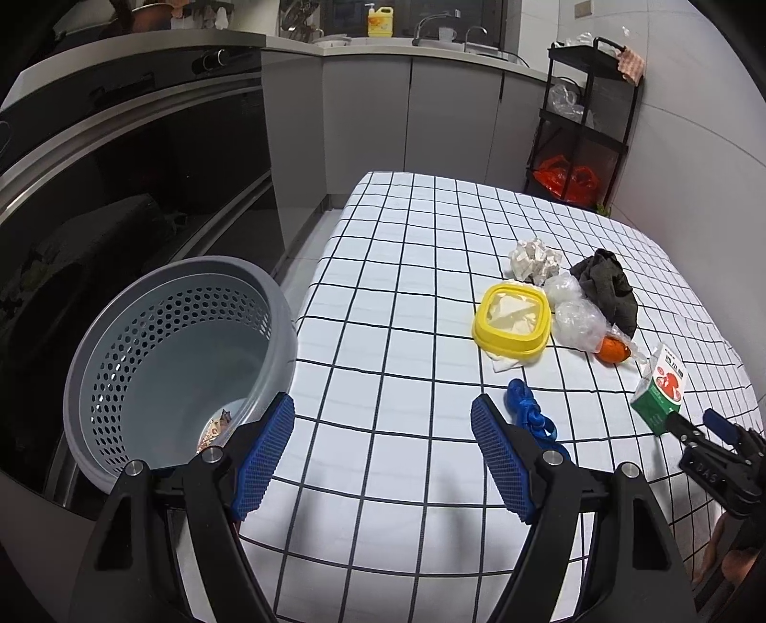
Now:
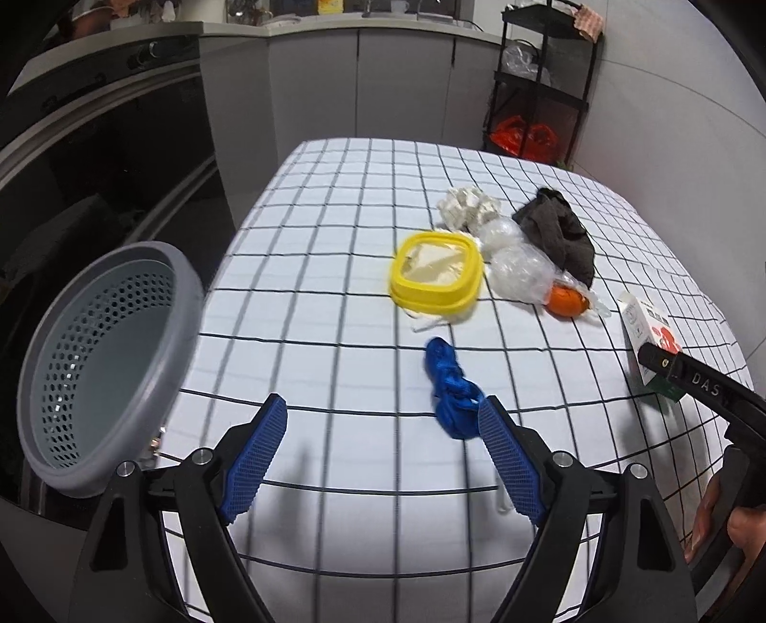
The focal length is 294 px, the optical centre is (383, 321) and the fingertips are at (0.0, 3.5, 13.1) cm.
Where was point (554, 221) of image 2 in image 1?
[609, 281]
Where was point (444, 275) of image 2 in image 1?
[518, 324]
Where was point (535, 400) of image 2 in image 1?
[586, 433]
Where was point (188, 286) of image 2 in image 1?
[283, 309]
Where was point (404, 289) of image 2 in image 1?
[488, 334]
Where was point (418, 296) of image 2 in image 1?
[500, 342]
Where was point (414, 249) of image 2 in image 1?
[494, 299]
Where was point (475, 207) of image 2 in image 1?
[542, 261]
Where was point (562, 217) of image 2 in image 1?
[615, 277]
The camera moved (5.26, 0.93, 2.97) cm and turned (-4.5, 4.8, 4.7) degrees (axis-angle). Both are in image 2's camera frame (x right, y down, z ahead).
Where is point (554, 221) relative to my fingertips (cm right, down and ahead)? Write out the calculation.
Match in image 1: (609, 281)
Lens distortion: too large to triangulate
Depth: about 20.0 cm
Right of the camera: about 14.0 cm
Down from the camera: about -8.1 cm
Offset = (right, down, depth) - fingertips = (14.0, -8.1, 20.0) - (0.0, 3.5, 13.1) = (14.0, -11.6, 6.9) cm
Would closing now pinch that exact spot? no
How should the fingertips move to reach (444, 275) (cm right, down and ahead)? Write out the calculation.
Match in image 1: (518, 324)
Lens distortion: too large to triangulate
Depth: about 20.6 cm
Right of the camera = (x - centre x) * depth / focal length = (444 - 383) * 20.6 / 294 = 4.3 cm
Down from the camera = (y - centre y) * depth / focal length = (275 - 321) * 20.6 / 294 = -3.2 cm
Offset = (right, down, depth) - fingertips = (4.3, -3.2, 20.6) - (0.0, 3.5, 13.1) = (4.3, -6.7, 7.5) cm
Would closing now pinch that exact spot? no
